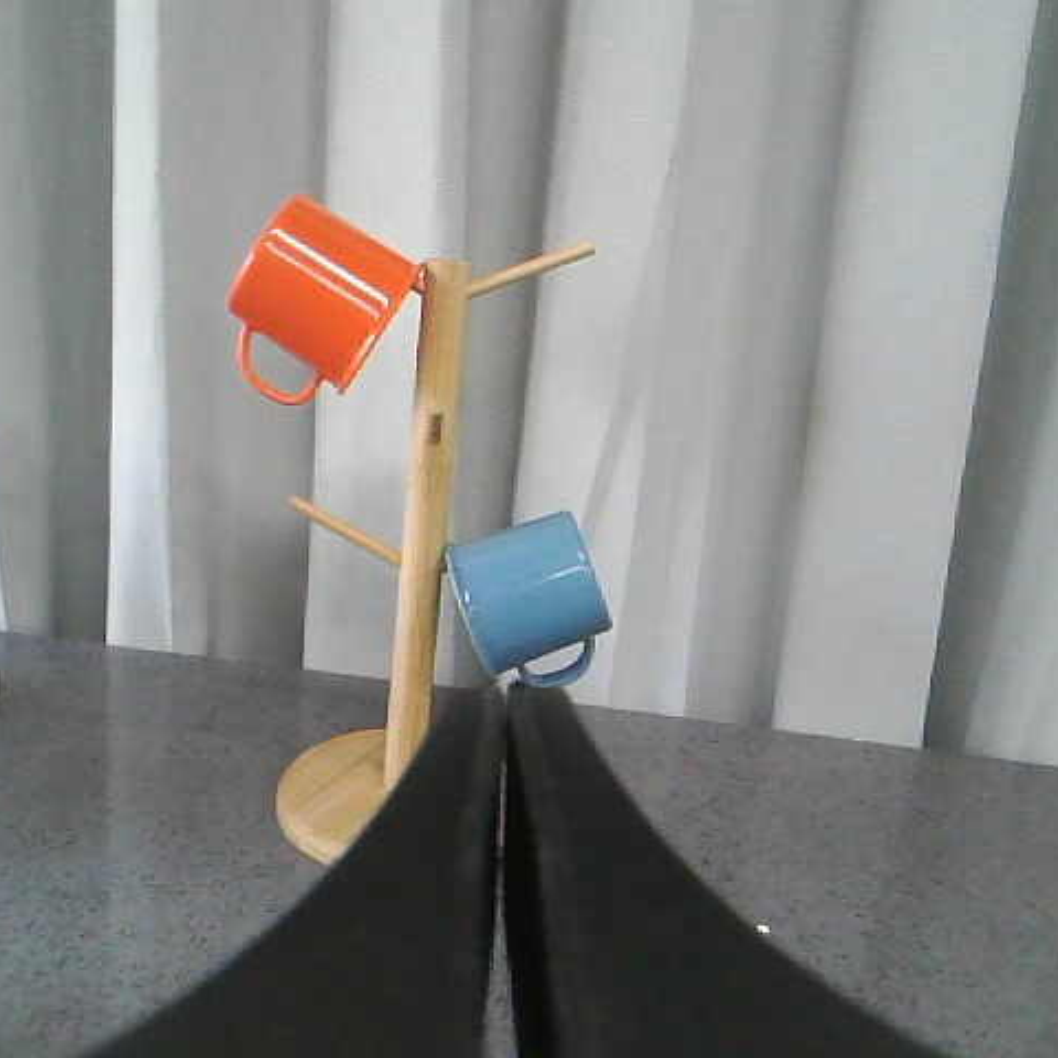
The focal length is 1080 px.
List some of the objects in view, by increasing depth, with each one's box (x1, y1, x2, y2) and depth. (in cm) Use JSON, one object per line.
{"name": "orange mug", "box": [229, 196, 421, 406], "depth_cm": 48.8}
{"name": "blue mug", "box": [445, 511, 613, 685], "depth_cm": 52.4}
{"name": "wooden mug tree", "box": [276, 242, 595, 864], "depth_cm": 56.3}

